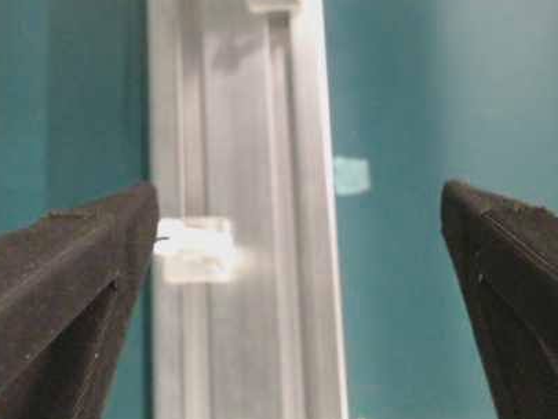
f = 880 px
Input: Depth-wise, which is further back, pixel <218, 288> or pixel <518, 301>?
Output: It's pixel <218, 288>.
Input: Pixel <544, 201> — depth?
Output: Roughly 12.2 inches from the viewpoint.
Input: Estimate the camera's range to pixel <14, 189>.
Output: Its depth is about 12.9 inches.
Input: Give me the range from the camera to pixel <299, 131>.
Output: Roughly 11.9 inches from the viewpoint.
Input: What's the distance from my viewpoint to pixel <0, 68>?
Output: The camera is 13.3 inches from pixel <0, 68>.
Input: what is distance of pixel <212, 403> to the camera
Output: 11.3 inches.
Input: how far is it pixel <14, 189> to pixel <218, 288>
Output: roughly 3.6 inches
